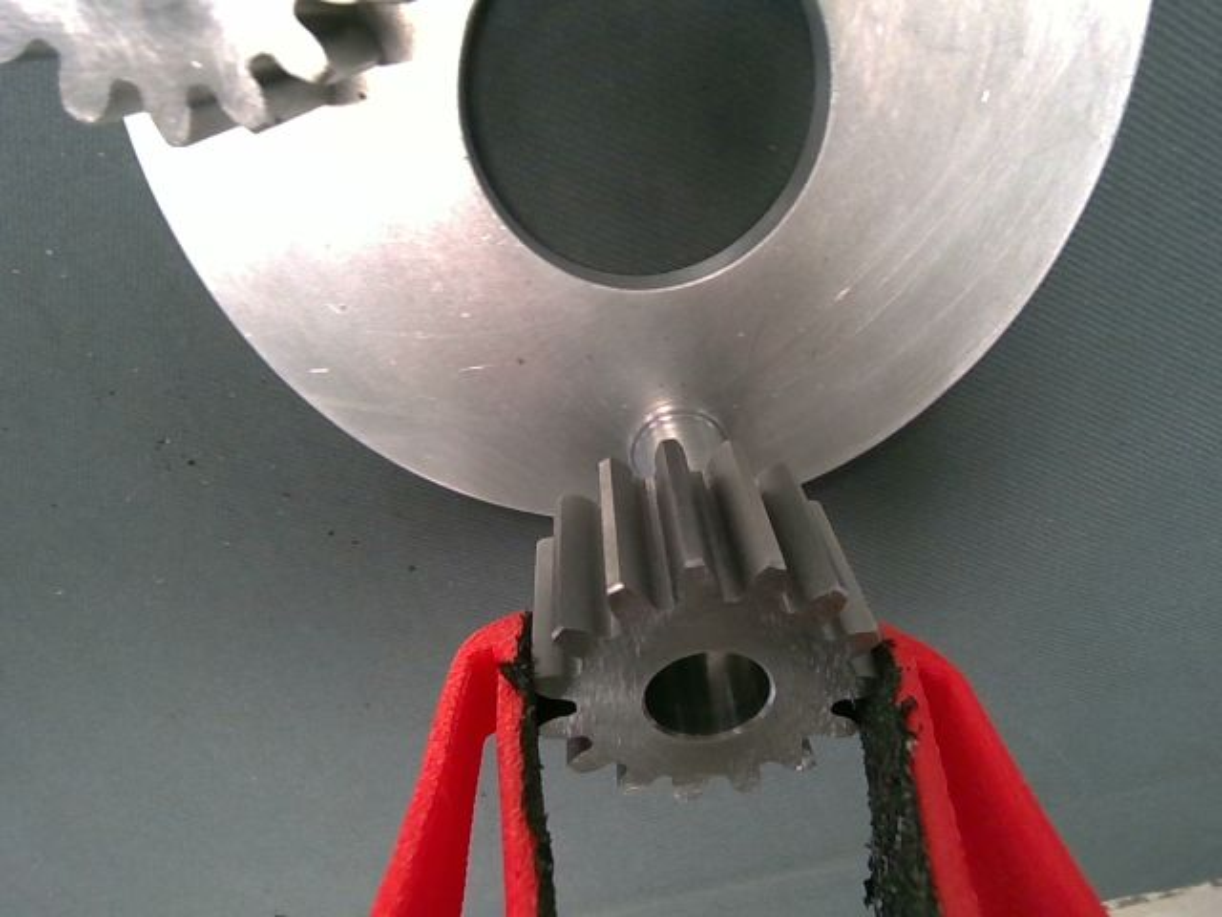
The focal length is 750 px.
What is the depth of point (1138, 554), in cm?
15.8
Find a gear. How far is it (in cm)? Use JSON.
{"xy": [701, 631], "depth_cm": 8.0}
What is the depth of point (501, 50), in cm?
9.8
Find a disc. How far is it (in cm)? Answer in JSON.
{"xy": [493, 363], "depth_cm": 11.5}
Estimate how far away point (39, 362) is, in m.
0.12
